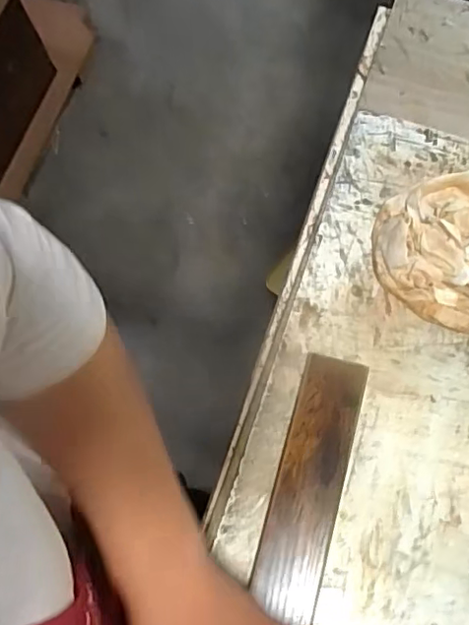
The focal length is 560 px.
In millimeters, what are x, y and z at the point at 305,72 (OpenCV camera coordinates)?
(235, -730, 1783)

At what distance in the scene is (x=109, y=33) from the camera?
6.637 ft

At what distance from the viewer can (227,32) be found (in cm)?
198.6

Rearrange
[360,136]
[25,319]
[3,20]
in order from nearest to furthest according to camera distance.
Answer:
[25,319] → [360,136] → [3,20]

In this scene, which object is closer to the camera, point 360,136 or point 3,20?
point 360,136

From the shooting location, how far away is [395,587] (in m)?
0.364

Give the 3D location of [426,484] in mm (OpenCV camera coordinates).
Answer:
(140, 126, 383)

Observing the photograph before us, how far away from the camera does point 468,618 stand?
1.153 feet

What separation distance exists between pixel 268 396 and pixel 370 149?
9.32 inches

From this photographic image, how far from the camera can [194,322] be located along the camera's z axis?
1753 millimetres

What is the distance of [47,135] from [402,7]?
4.536ft

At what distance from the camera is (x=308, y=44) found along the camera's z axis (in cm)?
179.0

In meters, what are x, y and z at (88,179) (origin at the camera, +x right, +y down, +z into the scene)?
(-0.377, -0.353, 1.673)

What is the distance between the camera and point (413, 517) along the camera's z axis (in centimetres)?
37.8

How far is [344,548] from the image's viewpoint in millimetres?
376

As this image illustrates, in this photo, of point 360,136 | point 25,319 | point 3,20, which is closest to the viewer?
point 25,319

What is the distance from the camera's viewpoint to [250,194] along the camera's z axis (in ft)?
5.206

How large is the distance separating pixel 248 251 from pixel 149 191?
1.107 feet

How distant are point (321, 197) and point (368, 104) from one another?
10.0 cm

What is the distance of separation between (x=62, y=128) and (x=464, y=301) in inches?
60.82

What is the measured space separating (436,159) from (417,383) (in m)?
0.204

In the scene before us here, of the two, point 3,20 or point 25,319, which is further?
point 3,20

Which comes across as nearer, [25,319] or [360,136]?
[25,319]
